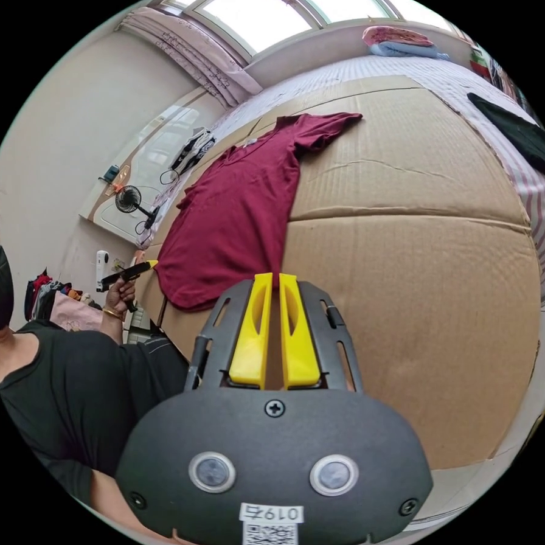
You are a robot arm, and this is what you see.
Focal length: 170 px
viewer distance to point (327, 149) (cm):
22
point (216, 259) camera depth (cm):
27
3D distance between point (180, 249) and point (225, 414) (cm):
41
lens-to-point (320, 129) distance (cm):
24
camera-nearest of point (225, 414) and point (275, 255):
point (225, 414)
